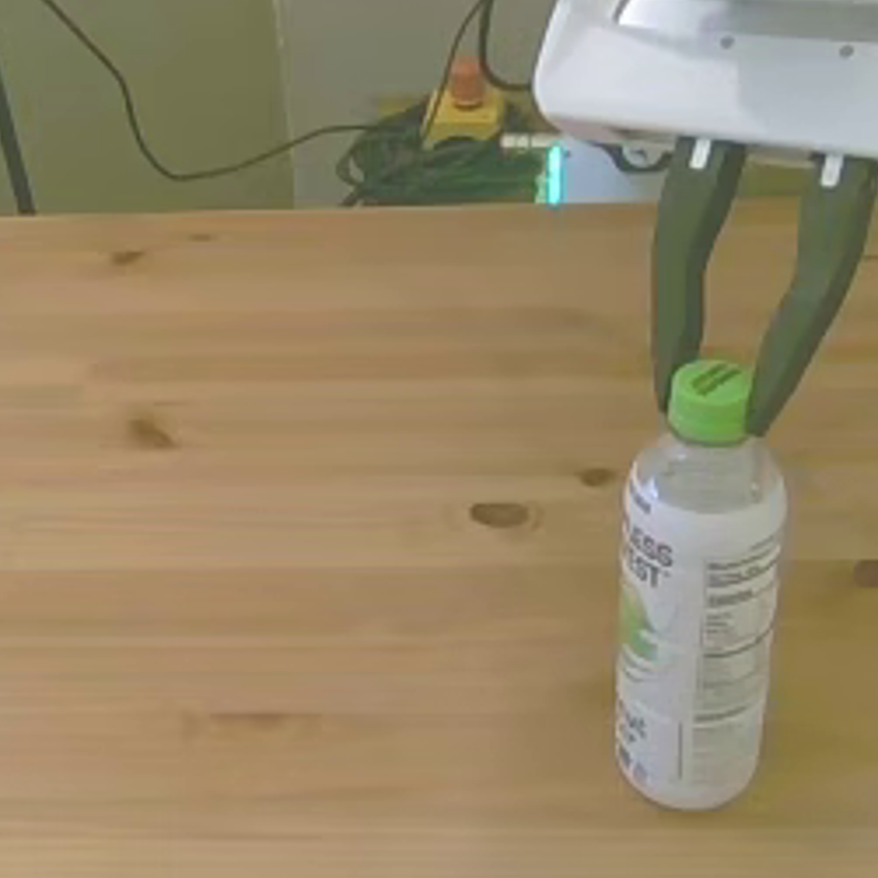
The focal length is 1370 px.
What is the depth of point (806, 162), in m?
0.48
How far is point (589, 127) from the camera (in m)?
0.55
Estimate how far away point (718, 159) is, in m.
0.50
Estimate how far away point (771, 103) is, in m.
0.49
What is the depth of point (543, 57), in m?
0.54
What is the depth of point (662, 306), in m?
0.50
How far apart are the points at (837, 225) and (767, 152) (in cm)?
5.4
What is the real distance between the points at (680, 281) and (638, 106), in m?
0.07
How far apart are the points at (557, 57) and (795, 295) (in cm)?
13.7
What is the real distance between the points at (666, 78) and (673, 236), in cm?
6.0
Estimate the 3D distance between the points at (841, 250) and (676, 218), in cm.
6.0
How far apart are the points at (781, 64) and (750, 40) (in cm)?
1.6
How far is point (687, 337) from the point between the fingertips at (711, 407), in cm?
2.7
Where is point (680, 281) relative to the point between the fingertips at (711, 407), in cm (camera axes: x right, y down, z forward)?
-1.1, -4.6, 0.5
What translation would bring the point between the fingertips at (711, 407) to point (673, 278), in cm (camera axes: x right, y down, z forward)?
-1.3, -4.7, 0.6
